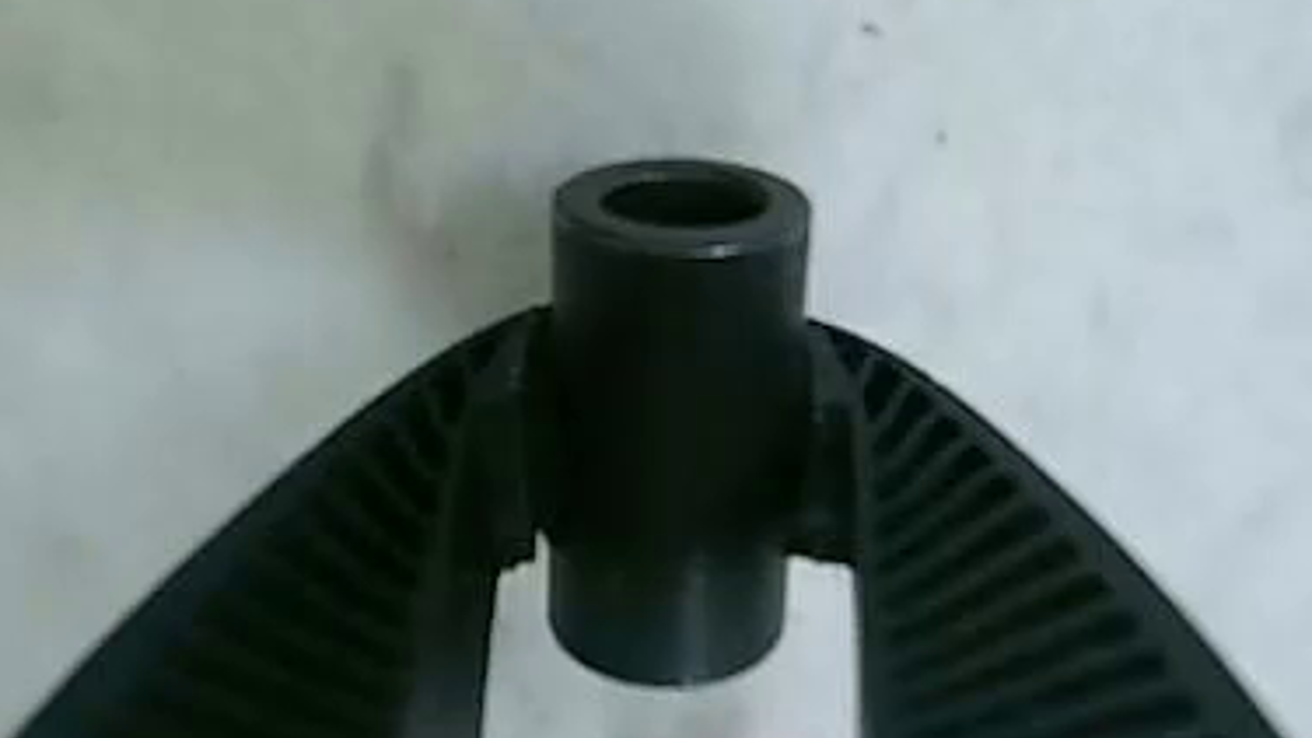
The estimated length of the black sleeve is 1.6 inches.
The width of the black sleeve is 0.8 inches.
